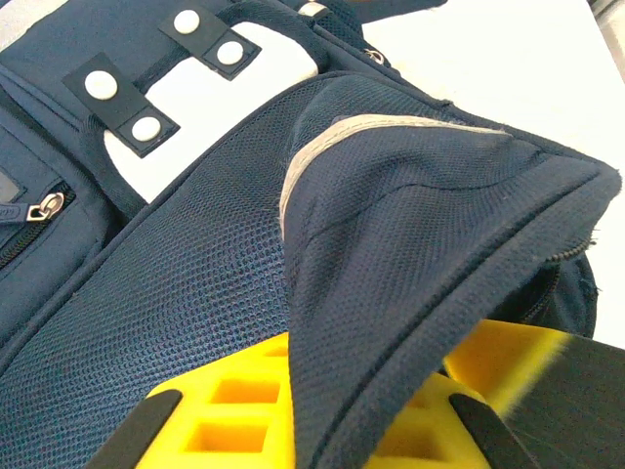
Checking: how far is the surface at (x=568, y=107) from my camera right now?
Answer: 42.0 centimetres
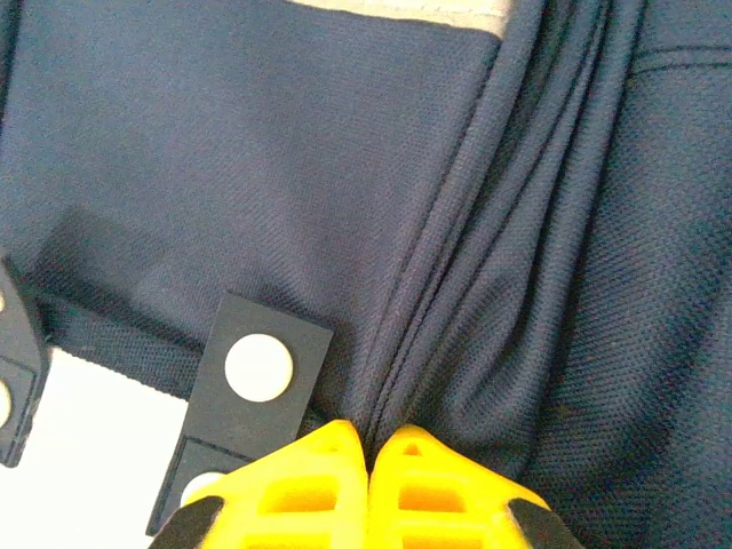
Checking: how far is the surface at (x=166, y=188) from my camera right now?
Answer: 11.3 centimetres
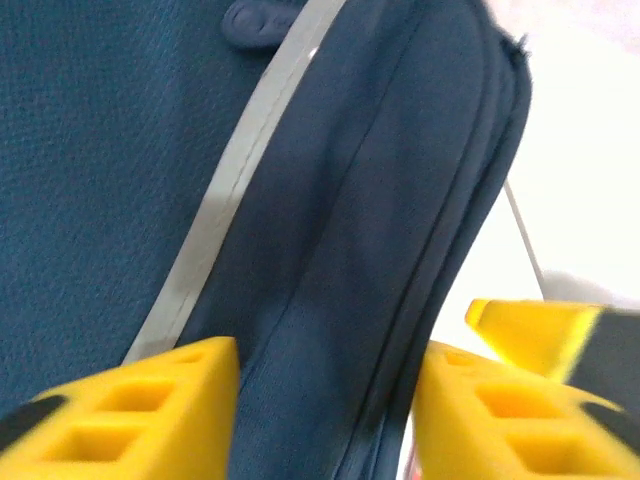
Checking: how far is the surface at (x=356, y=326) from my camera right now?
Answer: 9.4 centimetres
